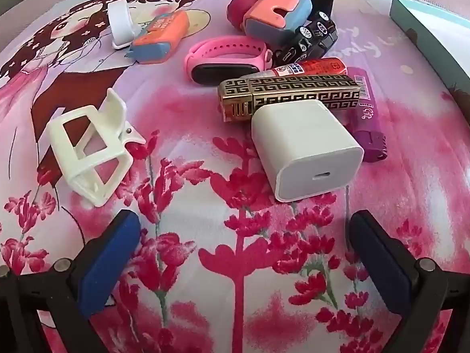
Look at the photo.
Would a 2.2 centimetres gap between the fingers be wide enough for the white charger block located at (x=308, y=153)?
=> no
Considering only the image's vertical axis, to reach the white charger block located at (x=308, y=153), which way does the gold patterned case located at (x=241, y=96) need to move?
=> down
